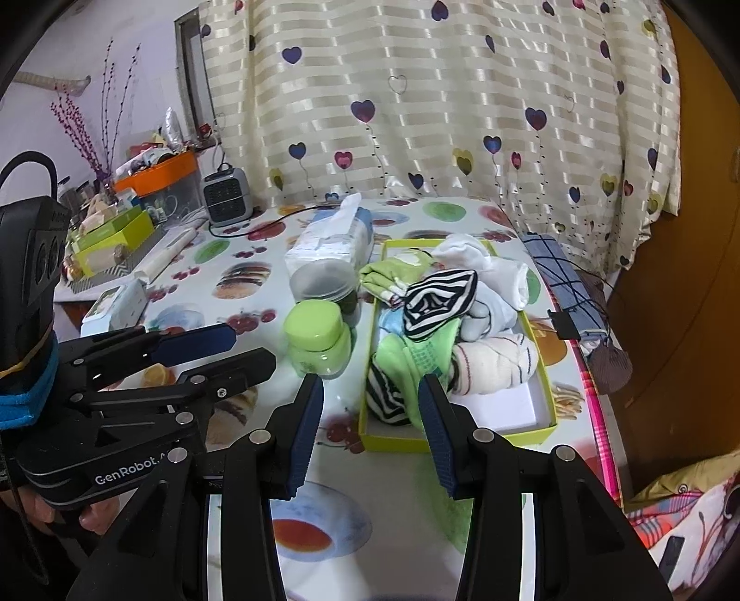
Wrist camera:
open gripper how much for the green-lidded jar @ (319, 341) (meters)?
=> 0.056 metres.
What's the range from the camera to the green-lidded jar @ (319, 341) (meters)?
=> 0.230 metres.
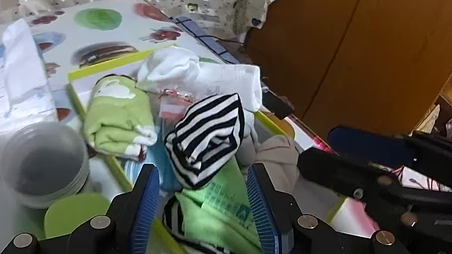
open gripper how much for the striped cloth @ (205, 138) (meters)?
=> 0.045 metres.
What's the range from the camera to the tissue pack (meters)?
=> 0.174 metres.
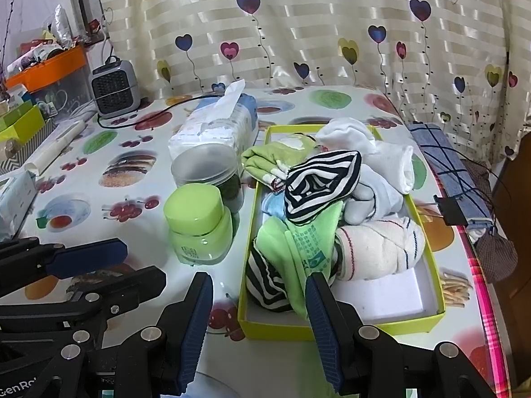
What's the range from the camera to the green-lidded jar @ (196, 214) (meters)?
=> 0.220 metres.
